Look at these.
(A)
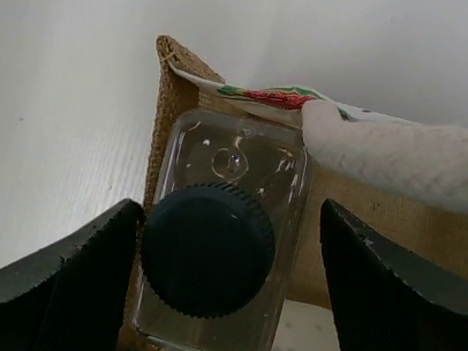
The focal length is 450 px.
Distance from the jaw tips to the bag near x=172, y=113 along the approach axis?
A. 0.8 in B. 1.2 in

A

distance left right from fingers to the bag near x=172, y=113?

Left by 0.7 in.

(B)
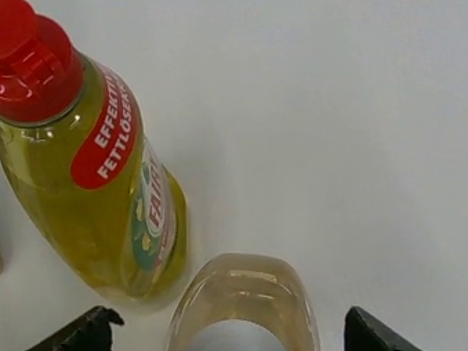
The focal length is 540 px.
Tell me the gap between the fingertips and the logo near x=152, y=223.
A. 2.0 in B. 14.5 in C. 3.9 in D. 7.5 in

C

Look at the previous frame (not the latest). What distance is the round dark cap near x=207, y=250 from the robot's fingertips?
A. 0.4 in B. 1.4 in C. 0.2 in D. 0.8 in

B

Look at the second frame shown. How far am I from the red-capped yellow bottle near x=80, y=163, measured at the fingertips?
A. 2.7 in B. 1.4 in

A

